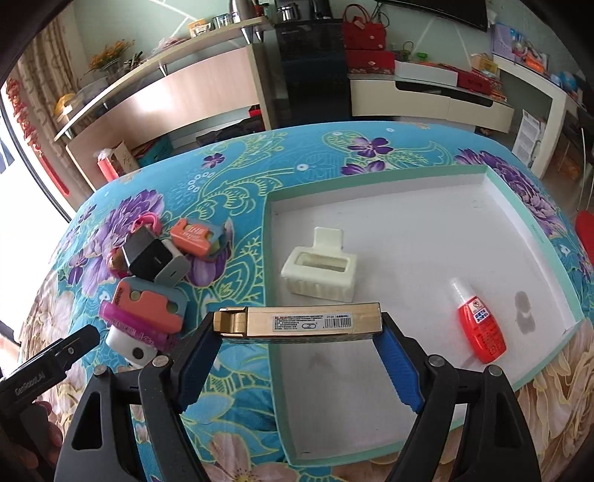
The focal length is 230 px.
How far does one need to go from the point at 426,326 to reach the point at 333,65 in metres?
1.210

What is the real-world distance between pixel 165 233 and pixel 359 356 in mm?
264

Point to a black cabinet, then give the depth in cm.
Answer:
(312, 71), 85.9 cm

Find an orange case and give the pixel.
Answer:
(195, 237)

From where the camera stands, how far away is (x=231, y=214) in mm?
260

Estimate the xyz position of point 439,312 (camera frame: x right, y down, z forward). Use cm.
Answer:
(11.3, 4.5, 15.0)

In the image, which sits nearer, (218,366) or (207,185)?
(218,366)

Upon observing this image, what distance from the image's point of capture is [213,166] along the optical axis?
32.3 centimetres

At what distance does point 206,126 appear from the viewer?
139.0 cm

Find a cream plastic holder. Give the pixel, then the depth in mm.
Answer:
(319, 273), 155 mm

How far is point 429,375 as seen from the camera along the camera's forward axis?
64 millimetres

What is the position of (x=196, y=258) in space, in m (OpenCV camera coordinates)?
(-0.109, 0.004, 0.233)

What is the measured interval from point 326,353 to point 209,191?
252 mm

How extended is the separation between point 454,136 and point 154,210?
51.8cm

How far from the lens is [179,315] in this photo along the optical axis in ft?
0.570

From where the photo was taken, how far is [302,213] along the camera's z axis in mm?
235

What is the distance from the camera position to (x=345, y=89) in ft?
3.081

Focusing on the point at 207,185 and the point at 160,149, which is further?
the point at 160,149

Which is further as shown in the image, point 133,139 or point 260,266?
point 133,139

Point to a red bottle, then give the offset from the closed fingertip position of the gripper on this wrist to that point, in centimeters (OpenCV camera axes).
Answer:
[479,330], offset (13.0, 1.7, -1.2)

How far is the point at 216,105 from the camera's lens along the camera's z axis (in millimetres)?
1125

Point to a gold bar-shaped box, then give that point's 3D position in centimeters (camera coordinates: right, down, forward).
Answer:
[297,321], at (0.1, 3.0, 10.1)
